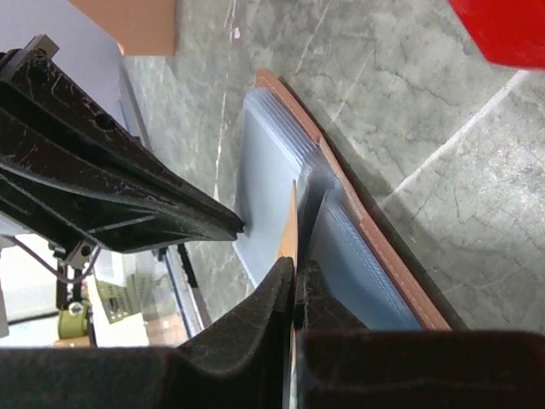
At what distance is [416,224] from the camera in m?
0.13

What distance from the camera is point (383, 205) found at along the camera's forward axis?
14.7 centimetres

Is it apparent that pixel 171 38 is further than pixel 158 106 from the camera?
No

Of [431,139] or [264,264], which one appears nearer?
[431,139]

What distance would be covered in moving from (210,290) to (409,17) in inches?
12.14

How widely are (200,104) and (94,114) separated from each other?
0.13 meters

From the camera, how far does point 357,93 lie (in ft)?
0.50

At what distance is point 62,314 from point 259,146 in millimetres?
3334

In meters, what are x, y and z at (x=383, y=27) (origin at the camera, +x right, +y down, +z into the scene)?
(0.034, -0.054, 0.135)

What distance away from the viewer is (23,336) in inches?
130.94

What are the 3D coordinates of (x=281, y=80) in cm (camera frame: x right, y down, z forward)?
(0.5, -5.7, 20.7)

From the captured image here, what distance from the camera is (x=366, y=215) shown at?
5.98 inches

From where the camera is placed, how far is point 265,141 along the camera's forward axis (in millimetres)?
188

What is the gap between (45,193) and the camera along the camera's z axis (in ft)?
0.73

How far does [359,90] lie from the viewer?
15.1 centimetres

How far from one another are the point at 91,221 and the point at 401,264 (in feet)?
0.55

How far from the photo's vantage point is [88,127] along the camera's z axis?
8.49 inches

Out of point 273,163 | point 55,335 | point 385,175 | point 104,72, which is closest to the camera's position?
point 385,175

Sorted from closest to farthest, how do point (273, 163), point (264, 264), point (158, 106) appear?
point (273, 163)
point (264, 264)
point (158, 106)

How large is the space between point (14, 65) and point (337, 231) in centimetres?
15.8

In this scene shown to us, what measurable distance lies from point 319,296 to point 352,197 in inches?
2.42

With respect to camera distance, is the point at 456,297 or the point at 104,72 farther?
the point at 104,72

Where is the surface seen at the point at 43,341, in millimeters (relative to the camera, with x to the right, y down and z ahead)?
(-1609, 968, 3308)
